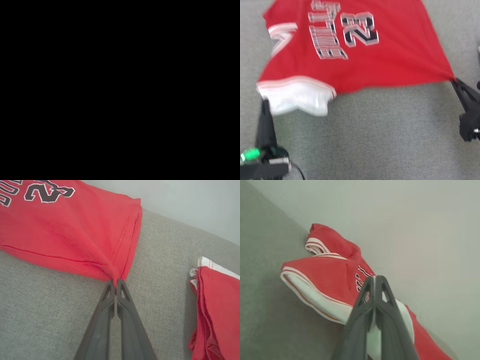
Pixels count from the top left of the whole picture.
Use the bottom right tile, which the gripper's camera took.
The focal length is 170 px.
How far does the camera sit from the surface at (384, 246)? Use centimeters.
53

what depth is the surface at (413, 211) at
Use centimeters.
49

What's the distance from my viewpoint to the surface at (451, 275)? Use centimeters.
60

